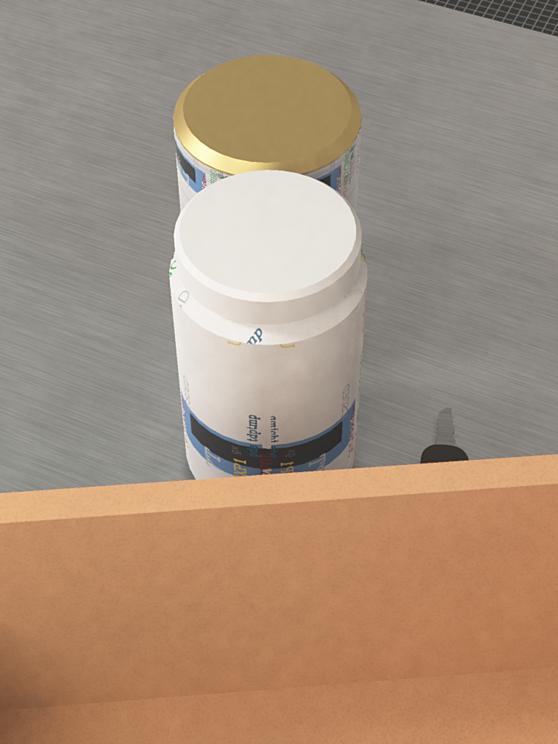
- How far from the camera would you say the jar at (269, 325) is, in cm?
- 44.9 cm
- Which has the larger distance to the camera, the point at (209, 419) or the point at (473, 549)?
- The point at (209, 419)
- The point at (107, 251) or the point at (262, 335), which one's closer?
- The point at (262, 335)
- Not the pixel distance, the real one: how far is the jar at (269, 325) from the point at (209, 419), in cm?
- 5.9 cm
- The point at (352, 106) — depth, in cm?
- 52.6 cm
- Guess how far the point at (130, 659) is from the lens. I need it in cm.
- 45.7 cm
